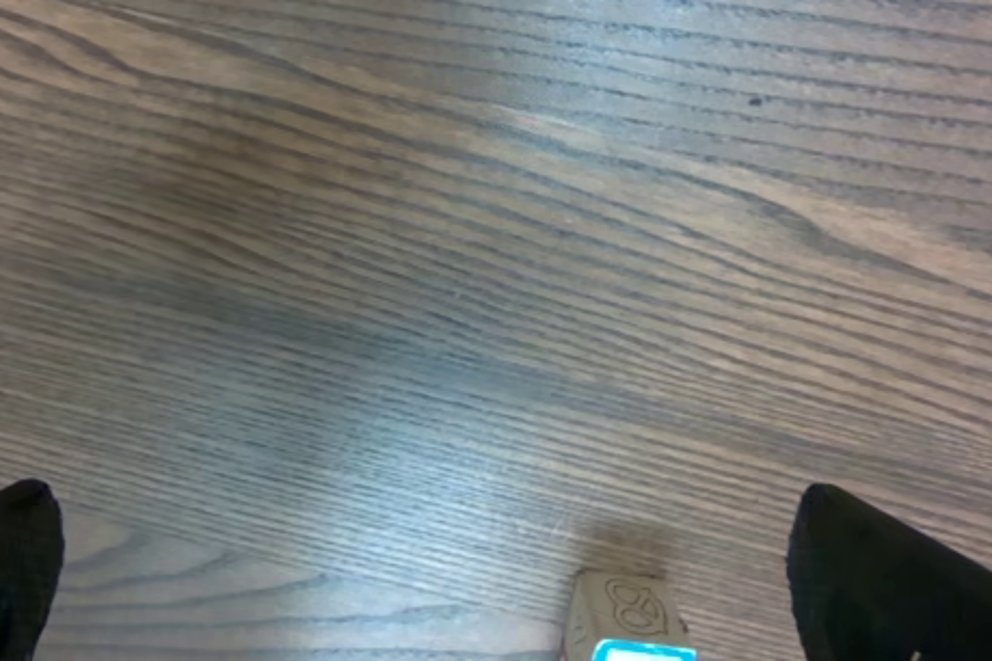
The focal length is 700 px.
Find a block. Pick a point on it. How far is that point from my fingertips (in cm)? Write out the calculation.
Where the fingertips would meet: pixel (409, 523), depth: about 9.5 cm
Block: pixel (625, 627), depth: about 21.8 cm
Forward = object depth - fingertip depth = 21.8 - 9.5 = 12.3 cm
Right of the fingertips: about 6.6 cm
Down from the fingertips: about 7.7 cm
Total distance = sqrt(forward^2 + right^2 + down^2) = sqrt(12.3^2 + 6.6^2 + 7.7^2) = 15.9 cm
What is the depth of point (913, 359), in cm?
21.1
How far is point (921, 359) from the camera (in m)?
0.211
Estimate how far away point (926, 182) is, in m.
0.196
